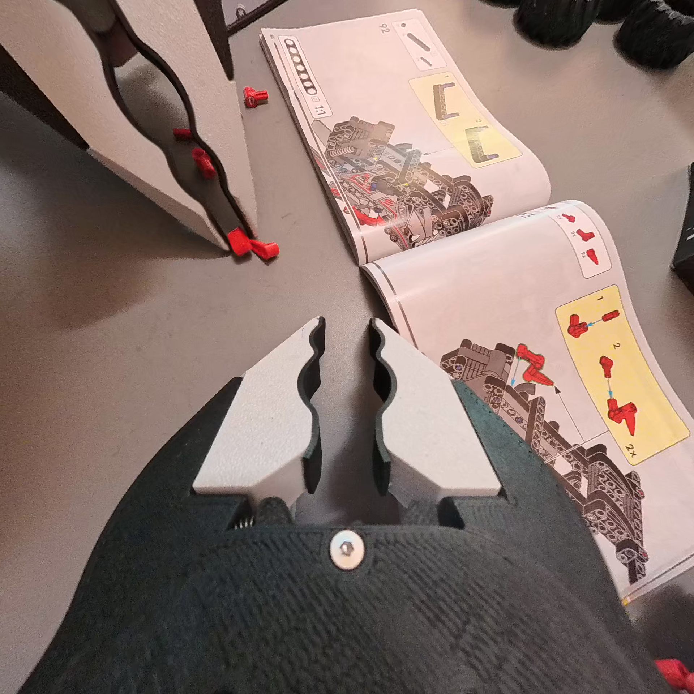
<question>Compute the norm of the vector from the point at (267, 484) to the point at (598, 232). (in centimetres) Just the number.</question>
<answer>19.8</answer>
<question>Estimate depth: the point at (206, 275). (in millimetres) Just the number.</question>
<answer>160</answer>
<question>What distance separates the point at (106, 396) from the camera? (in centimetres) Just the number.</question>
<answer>14.0</answer>
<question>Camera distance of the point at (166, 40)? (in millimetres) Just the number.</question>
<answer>108</answer>
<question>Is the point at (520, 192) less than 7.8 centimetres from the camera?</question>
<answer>No</answer>
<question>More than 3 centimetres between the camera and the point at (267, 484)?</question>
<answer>Yes</answer>
